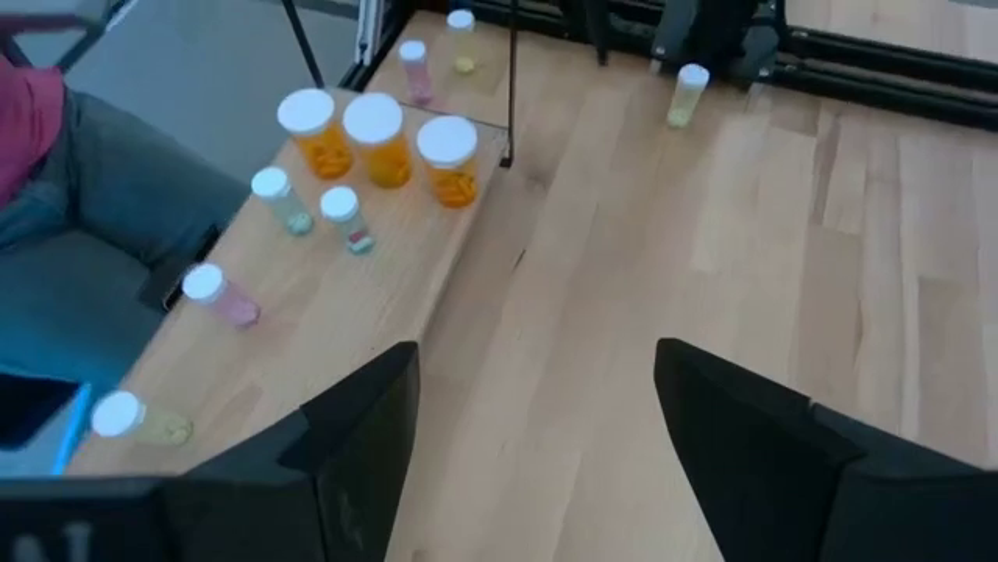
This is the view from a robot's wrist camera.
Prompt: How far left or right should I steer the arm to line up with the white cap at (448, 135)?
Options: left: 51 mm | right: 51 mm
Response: left: 51 mm

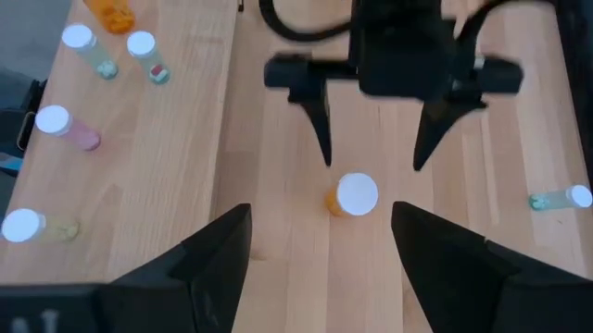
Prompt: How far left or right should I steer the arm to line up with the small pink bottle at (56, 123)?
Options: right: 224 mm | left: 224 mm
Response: left: 224 mm

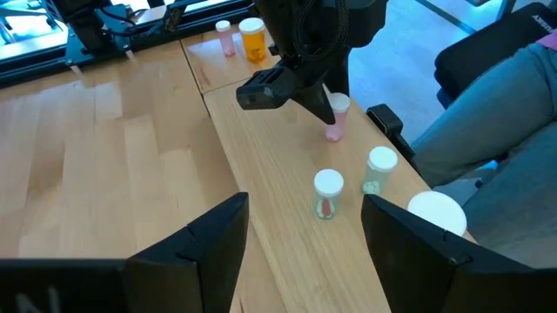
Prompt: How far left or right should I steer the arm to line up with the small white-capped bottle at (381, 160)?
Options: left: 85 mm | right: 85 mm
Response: right: 85 mm

